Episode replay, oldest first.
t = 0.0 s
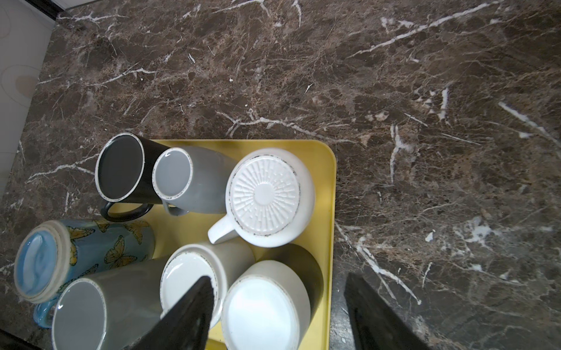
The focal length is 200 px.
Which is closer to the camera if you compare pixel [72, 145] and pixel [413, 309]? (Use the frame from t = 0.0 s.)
pixel [413, 309]
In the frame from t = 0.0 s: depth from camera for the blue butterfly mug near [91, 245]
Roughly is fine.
23 cm
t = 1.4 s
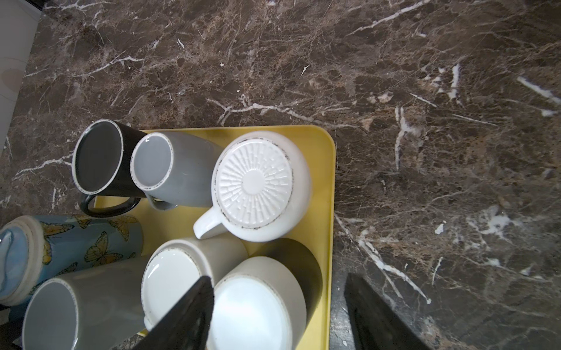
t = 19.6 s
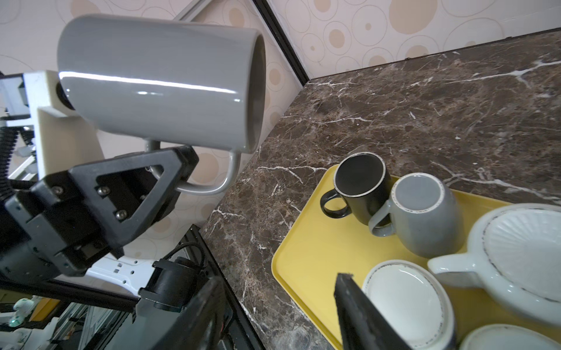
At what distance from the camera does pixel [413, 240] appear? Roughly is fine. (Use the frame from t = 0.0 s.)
23 cm
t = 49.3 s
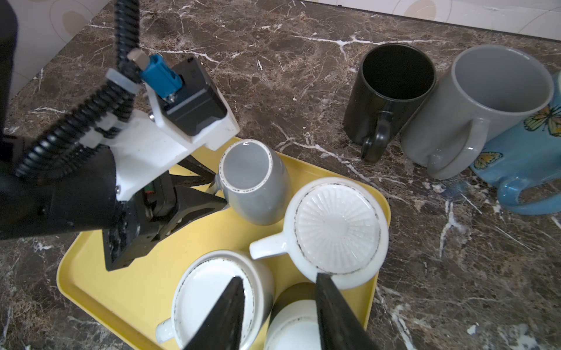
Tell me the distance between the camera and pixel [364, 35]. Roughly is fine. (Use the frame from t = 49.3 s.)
38 cm
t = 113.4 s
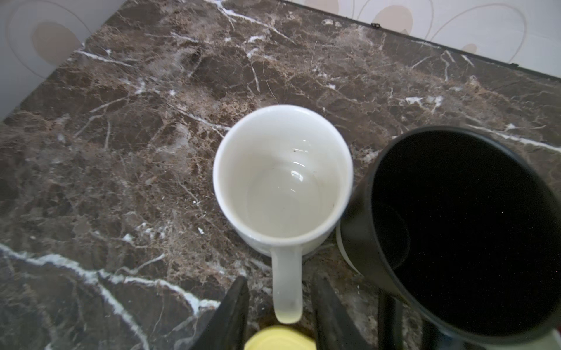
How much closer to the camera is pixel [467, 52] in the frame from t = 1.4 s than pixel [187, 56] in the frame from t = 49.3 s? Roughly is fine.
18 cm
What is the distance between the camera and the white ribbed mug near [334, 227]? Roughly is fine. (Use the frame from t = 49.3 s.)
17 cm
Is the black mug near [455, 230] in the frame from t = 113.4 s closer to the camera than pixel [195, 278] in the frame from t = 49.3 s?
yes
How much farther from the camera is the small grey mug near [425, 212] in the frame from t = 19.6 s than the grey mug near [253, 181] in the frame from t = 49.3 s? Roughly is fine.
3 cm
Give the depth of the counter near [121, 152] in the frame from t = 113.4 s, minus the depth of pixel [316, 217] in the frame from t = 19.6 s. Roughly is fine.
-20 cm
